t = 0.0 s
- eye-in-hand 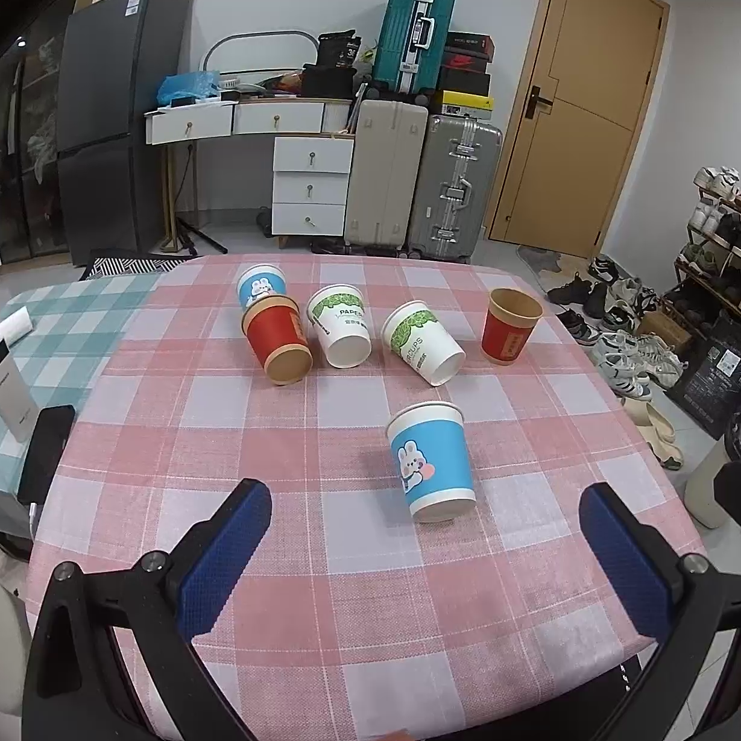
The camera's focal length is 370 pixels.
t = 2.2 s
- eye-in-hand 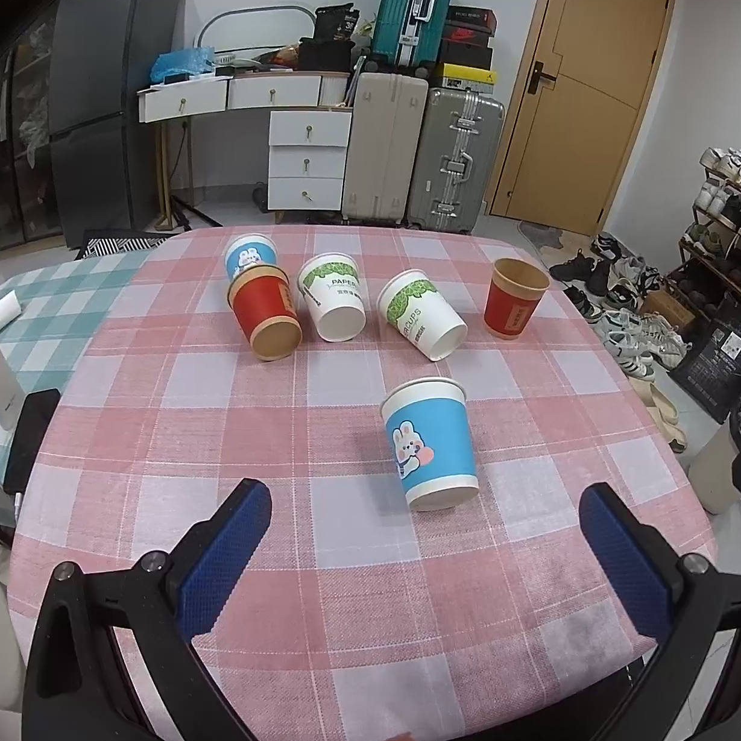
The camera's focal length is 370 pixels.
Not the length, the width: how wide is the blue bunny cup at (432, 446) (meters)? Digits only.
0.059
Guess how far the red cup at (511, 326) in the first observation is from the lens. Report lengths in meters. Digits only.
0.454
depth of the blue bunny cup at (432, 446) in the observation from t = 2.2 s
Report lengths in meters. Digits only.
0.258
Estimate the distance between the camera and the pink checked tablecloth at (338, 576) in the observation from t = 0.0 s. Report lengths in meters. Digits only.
0.253
